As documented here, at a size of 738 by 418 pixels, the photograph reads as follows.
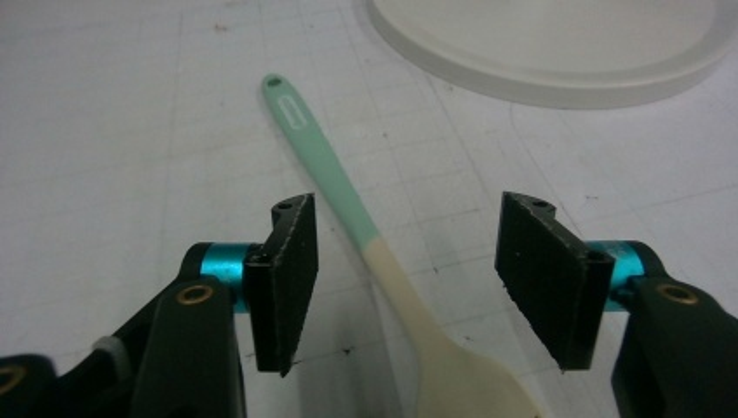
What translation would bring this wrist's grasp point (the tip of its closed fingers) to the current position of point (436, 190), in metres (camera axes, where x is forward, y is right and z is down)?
(0.037, 0.018, -0.014)

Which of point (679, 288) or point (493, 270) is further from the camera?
point (493, 270)

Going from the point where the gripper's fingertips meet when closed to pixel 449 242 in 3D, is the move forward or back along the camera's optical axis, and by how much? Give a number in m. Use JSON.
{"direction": "forward", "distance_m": 0.024}

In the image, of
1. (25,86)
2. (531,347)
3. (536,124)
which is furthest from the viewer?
(25,86)

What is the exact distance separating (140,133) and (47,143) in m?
0.040

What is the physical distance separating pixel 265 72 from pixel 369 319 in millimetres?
138

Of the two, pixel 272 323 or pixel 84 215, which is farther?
pixel 84 215

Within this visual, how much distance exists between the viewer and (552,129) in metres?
0.167

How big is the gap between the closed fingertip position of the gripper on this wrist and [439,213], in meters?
0.036

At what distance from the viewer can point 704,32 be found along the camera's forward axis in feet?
0.605

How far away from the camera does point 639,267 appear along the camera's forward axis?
72mm

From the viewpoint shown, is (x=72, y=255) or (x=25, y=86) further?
(x=25, y=86)

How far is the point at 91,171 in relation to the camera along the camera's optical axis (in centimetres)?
15.9

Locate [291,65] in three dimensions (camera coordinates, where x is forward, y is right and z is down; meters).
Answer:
(0.196, -0.040, -0.074)

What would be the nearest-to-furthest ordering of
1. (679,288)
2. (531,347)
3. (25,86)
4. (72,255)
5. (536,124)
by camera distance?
(679,288) < (531,347) < (72,255) < (536,124) < (25,86)

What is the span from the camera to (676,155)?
15.8 cm

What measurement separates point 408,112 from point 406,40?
4.4cm

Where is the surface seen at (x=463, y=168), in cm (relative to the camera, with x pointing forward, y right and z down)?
(15.6, 3.9, -1.7)

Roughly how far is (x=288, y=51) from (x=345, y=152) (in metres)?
0.080

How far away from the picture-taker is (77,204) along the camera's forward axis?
0.489 feet

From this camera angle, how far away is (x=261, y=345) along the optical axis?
0.069 meters

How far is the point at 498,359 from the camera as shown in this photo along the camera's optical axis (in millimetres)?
114

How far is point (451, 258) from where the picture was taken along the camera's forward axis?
0.133 metres

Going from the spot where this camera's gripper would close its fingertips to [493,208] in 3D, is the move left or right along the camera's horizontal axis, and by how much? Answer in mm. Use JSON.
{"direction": "right", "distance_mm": 39}

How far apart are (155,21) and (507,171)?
8.52 inches

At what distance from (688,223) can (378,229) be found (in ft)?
0.378

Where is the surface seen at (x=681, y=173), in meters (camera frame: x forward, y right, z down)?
(0.152, 0.127, -0.014)
